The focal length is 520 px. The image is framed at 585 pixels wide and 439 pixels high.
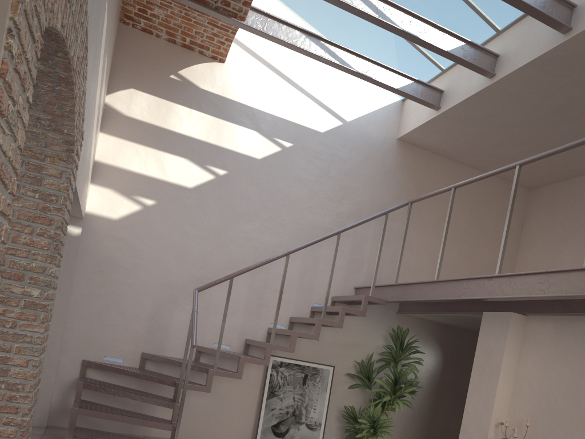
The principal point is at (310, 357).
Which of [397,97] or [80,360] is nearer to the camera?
[80,360]

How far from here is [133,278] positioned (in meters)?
5.77

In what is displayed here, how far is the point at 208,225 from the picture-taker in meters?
6.02

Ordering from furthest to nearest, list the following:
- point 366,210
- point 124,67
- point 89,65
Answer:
1. point 366,210
2. point 124,67
3. point 89,65

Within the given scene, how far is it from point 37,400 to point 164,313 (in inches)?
63.3

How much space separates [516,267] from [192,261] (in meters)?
4.75

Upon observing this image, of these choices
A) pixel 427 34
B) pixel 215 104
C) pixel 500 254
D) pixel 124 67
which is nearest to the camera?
pixel 500 254

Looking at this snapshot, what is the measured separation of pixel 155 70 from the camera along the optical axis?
567 cm

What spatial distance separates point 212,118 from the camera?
5.93 metres

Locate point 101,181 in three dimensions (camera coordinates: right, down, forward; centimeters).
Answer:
(-224, -190, 557)

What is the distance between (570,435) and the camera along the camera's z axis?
168 inches

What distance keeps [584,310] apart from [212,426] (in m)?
4.15

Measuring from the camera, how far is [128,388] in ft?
17.7

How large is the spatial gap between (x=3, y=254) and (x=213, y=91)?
4.98 m

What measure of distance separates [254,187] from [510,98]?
2930mm

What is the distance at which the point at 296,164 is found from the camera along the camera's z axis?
6.35 m

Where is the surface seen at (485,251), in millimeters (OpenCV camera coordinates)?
(2540, -1537, 7504)

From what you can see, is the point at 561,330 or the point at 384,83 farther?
the point at 384,83

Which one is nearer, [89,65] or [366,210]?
[89,65]

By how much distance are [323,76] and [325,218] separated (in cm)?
171

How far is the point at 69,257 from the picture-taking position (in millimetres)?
5436

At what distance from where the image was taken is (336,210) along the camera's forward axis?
6594 mm

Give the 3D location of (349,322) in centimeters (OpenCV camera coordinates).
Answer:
(52, -47, 680)
